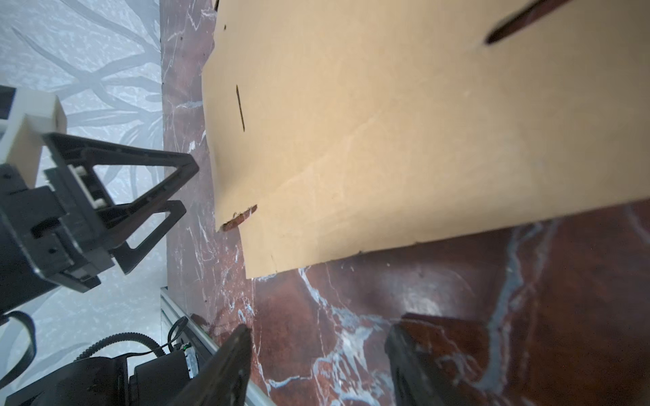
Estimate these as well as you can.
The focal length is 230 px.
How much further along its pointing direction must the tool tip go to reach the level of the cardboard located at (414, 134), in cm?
The cardboard located at (414, 134): 2.6 cm.
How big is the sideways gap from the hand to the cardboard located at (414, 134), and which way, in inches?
1.4 in to the right, approximately.
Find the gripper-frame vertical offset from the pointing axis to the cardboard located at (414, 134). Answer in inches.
You'd move 2.8 in up.
